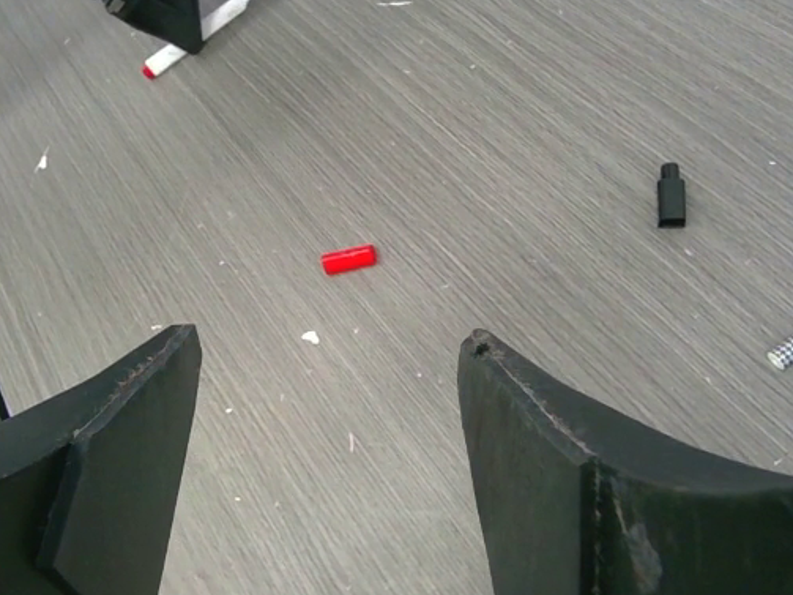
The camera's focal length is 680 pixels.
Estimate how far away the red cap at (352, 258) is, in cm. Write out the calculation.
Real size ≈ 3.1 cm
Opposite edges: (322, 266), (374, 253)
Size in pixels = √((374 − 322)² + (266 − 253)²) = 54 px
Distance = focal length × real size ÷ size in pixels = 680 × 3.1 ÷ 54 = 39.0 cm
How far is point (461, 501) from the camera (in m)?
0.332
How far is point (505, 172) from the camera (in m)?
0.393
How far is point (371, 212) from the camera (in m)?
0.412
